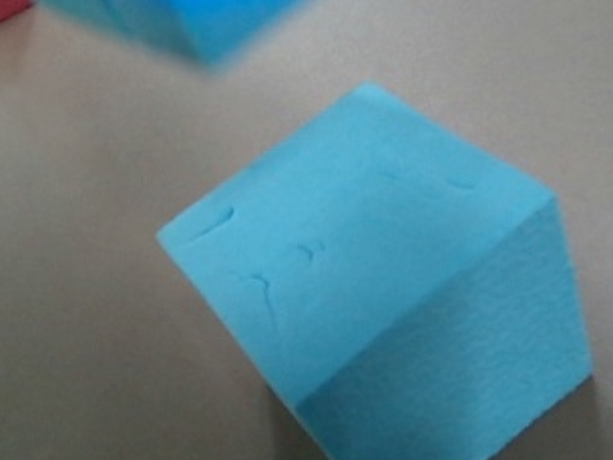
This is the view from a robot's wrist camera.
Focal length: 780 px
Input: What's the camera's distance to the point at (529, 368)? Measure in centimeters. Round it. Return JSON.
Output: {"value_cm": 16}
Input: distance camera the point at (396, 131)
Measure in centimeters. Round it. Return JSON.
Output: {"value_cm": 16}
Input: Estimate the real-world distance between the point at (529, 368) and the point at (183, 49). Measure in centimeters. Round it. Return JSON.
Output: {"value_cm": 10}
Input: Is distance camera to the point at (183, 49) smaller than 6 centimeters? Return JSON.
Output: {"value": false}
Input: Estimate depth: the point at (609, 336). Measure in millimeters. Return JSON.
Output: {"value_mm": 178}
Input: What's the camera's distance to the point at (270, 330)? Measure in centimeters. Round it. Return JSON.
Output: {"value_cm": 14}
